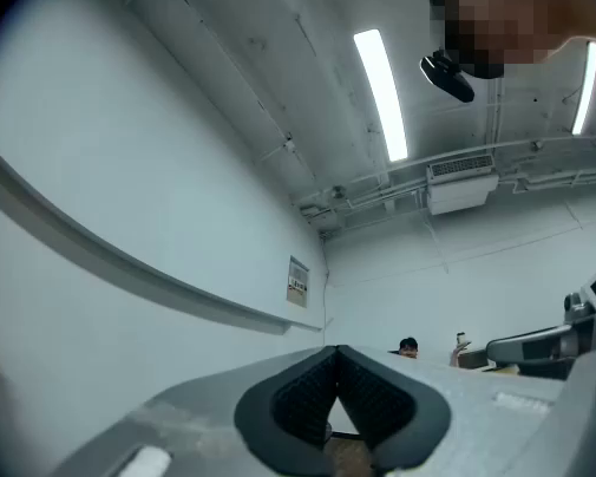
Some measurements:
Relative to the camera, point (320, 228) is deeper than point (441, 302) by 4 feet.
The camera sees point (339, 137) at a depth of 6 feet.
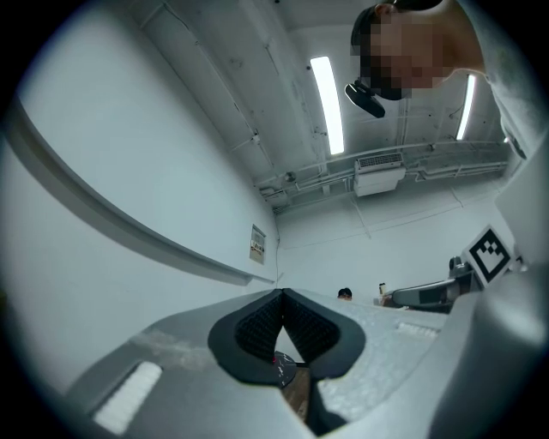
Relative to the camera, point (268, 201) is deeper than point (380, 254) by 3 feet.
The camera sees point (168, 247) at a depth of 3 feet.
